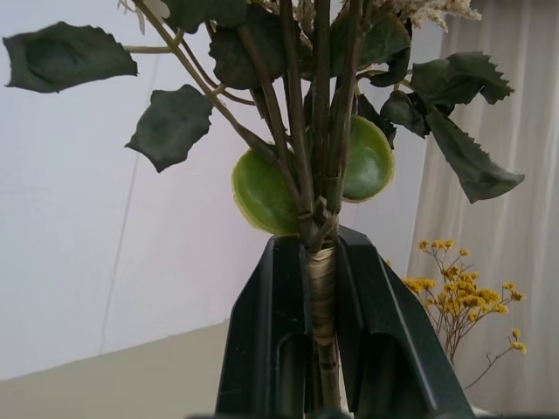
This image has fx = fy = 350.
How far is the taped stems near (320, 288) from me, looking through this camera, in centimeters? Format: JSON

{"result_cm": 8.5}

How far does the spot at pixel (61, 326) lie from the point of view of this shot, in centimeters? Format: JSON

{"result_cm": 54.4}

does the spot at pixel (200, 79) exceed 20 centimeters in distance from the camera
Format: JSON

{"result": false}

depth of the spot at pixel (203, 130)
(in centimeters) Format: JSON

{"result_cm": 9.5}

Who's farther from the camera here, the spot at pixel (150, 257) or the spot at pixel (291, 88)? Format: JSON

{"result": "spot at pixel (150, 257)"}

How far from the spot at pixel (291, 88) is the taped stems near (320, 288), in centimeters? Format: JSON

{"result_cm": 5.0}

